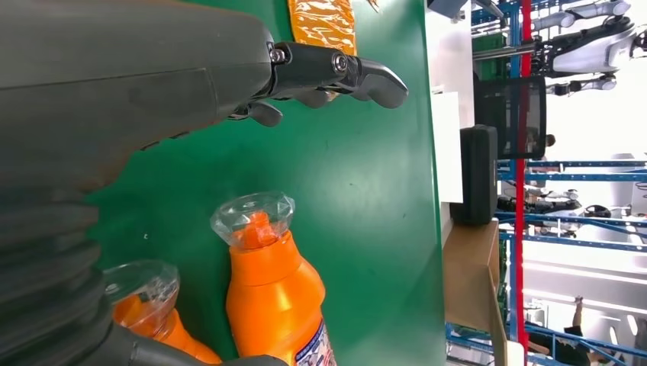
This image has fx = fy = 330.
- Could you estimate how far the spot at (263,350) is from the camera?
- Looks like 23.9 cm.
- please estimate depth for the spot at (140,315)
- About 15.7 cm from the camera.
- How far is the spot at (263,350) from the spot at (140,315)?
- They're about 10.9 cm apart.
